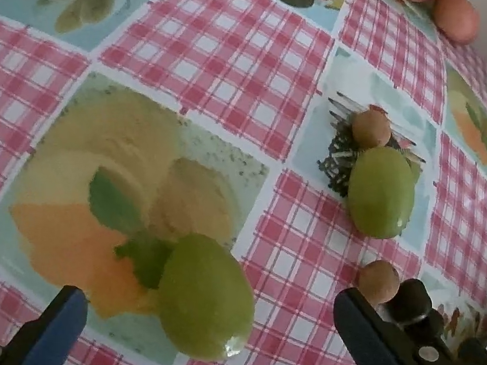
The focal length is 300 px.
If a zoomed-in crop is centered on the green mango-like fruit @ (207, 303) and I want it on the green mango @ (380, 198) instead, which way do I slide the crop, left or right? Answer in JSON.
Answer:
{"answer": "right"}
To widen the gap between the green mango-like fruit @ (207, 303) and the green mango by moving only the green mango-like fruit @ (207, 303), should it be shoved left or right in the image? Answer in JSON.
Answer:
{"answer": "left"}
